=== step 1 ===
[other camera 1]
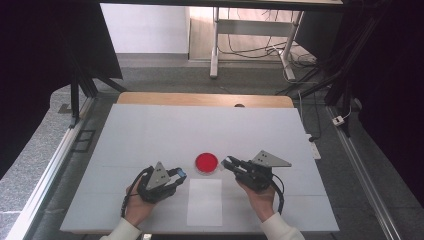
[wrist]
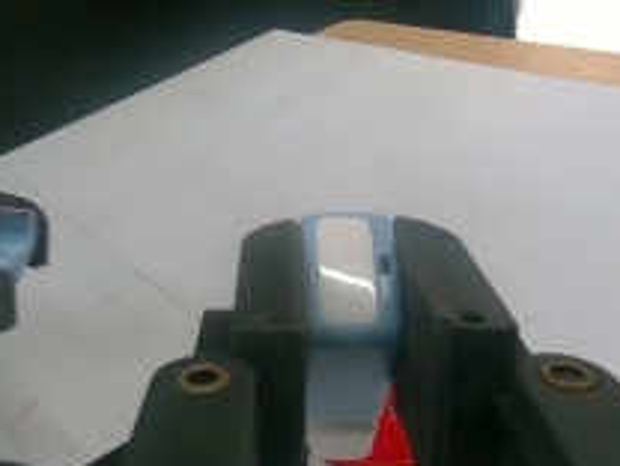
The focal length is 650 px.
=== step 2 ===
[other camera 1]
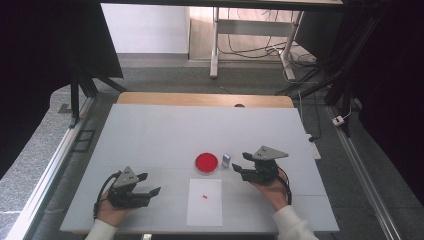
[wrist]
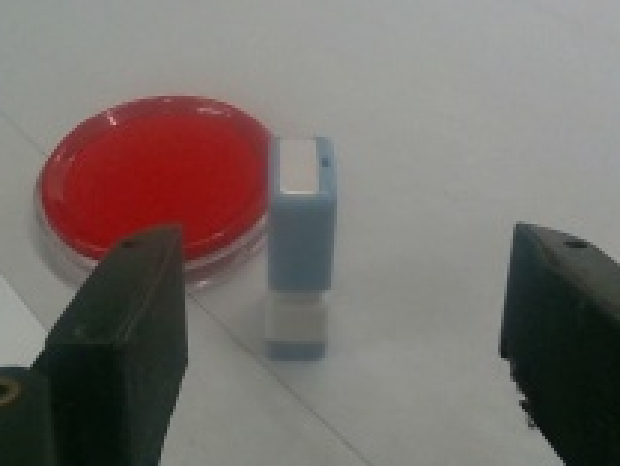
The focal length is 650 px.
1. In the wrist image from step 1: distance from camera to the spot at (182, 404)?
2.5 inches
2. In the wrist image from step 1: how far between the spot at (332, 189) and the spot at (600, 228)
5.6 inches
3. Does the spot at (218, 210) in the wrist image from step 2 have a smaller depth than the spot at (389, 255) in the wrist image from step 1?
No
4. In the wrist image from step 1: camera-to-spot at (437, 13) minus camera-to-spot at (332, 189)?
43.8 inches
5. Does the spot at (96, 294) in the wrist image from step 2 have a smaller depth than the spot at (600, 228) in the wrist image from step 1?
Yes
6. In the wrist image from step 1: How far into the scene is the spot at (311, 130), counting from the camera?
17.4 inches
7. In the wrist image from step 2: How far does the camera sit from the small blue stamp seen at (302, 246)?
5.6 inches
